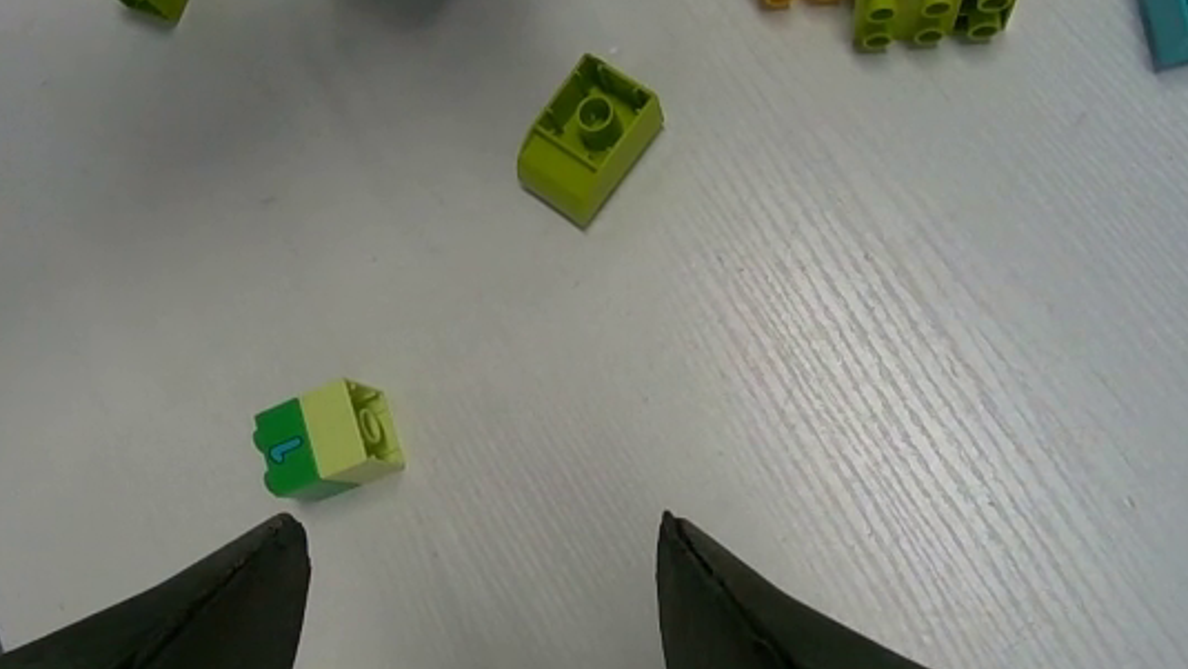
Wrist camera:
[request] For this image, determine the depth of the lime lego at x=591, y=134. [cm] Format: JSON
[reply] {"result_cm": 29.8}
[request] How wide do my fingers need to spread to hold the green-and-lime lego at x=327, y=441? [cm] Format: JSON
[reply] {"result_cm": 4.8}
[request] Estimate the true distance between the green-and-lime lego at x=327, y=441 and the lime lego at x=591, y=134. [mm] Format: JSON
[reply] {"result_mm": 140}
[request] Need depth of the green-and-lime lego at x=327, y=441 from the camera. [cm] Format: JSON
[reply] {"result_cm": 30.5}
